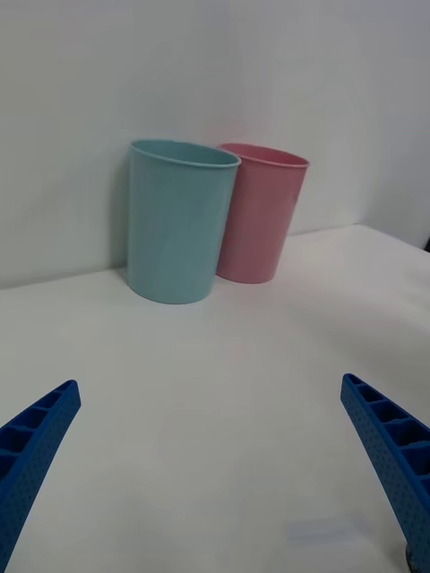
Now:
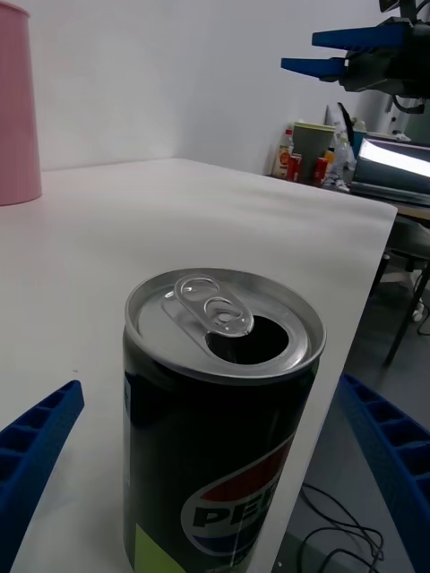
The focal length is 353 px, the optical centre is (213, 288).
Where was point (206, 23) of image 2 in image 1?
[418, 113]
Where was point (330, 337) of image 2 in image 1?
out of view
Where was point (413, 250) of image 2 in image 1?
out of view
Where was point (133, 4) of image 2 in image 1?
[362, 114]
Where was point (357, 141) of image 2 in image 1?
out of view
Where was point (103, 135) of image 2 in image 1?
[311, 211]
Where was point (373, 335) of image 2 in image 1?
out of view
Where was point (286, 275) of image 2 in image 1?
out of view
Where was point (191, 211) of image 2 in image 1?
[388, 308]
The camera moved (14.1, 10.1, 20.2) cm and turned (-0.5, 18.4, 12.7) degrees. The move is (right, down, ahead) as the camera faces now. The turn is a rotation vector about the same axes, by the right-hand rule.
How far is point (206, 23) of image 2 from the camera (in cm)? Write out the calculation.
Same point in image 1: (418, 113)
Lens distortion: small
With the camera's turn undone = (418, 113) rotated by (0.5, -18.4, -12.7) degrees = (250, 102)
Parallax in y = 102 - 23 = 79 px
Pixels from centre = 102 - 288 = -186 px
Depth = (focal length × move down - pixels from centre × move ahead) / parallax = (353 × 10.1 - (-186) × 20.2) / 79 = (3565.3 - (-3757.2)) / 79 = 7322.5 / 79 = 92.7 cm
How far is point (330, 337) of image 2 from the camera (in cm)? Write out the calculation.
Same point in image 1: out of view, so can't triangulate
Depth by eye ≈ 28.0 cm
